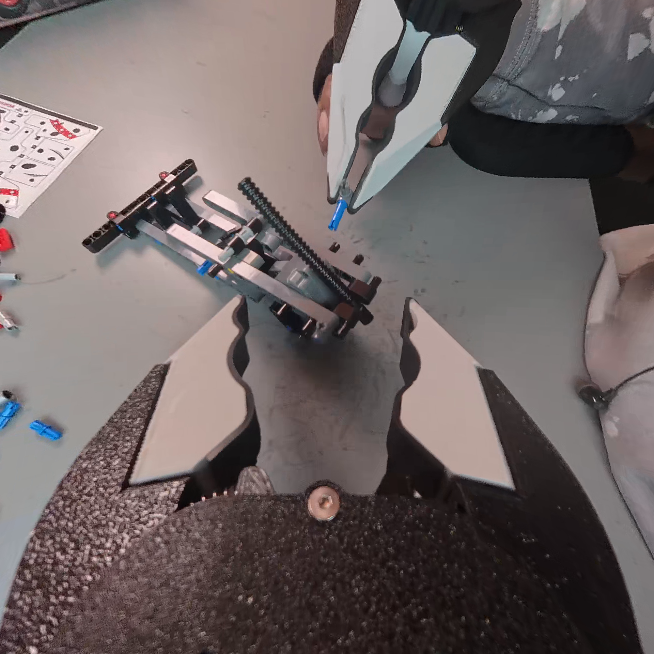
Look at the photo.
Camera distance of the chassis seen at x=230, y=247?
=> It's roughly 0.149 m from the lens.
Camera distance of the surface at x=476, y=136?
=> 0.249 m from the camera.
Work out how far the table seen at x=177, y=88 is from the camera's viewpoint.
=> That's 0.265 m.
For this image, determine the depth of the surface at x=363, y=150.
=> The depth is 0.256 m.
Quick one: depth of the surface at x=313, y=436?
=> Close to 0.166 m.
